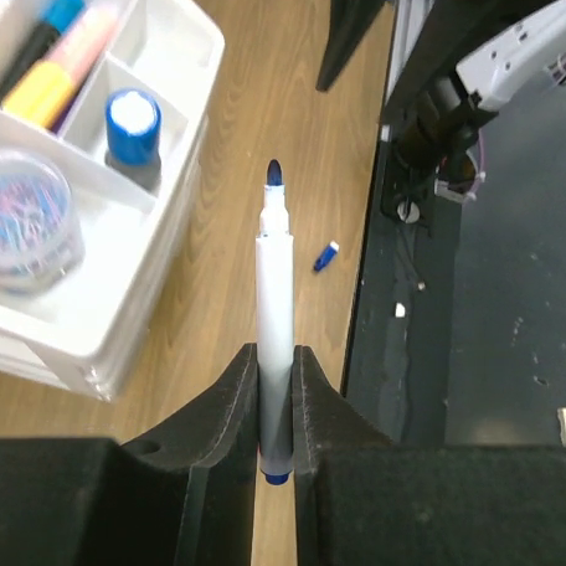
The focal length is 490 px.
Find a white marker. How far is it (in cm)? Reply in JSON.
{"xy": [274, 242], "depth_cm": 11.9}
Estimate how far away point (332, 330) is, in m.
0.542
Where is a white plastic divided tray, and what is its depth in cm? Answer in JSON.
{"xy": [49, 338], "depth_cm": 23.0}
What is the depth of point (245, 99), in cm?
59.4
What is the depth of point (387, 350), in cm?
55.5
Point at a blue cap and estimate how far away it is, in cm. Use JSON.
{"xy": [134, 118], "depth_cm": 24.5}
